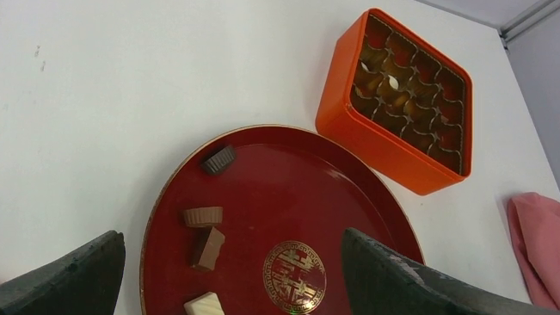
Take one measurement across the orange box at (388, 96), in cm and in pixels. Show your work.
Actual span: about 20.3 cm
Opposite edges: (332, 60), (471, 151)
Apparent span = sqrt((471 - 332)^2 + (151 - 60)^2) = 166 px
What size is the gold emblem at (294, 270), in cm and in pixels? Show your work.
Actual span: about 6.9 cm
Opposite edges: (294, 241), (294, 314)
Apparent span = 314 - 241 = 73 px
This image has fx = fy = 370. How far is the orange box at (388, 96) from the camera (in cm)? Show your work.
Distance from the camera = focal length * actual span / apparent span = 370 * 20.3 / 166 = 45.2 cm
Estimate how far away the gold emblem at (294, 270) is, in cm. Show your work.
Distance from the camera = focal length * actual span / apparent span = 370 * 6.9 / 73 = 35.0 cm
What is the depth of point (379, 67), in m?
0.469
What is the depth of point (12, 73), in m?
0.317
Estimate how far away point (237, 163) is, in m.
0.372
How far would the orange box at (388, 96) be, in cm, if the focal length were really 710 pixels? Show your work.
Distance from the camera = focal length * actual span / apparent span = 710 * 20.3 / 166 = 86.8 cm
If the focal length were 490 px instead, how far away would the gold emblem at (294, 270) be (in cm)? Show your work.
Distance from the camera = focal length * actual span / apparent span = 490 * 6.9 / 73 = 46.3 cm
